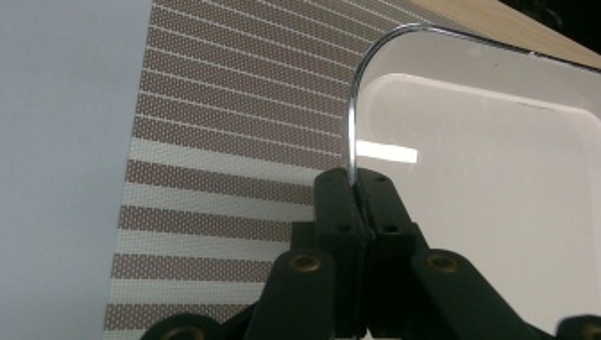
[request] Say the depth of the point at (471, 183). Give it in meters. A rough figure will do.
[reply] 0.17
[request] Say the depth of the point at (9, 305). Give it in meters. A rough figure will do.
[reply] 0.16
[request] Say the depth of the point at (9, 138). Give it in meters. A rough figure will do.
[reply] 0.17
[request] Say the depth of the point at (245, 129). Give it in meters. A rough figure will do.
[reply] 0.22
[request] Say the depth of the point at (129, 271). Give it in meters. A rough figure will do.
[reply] 0.18
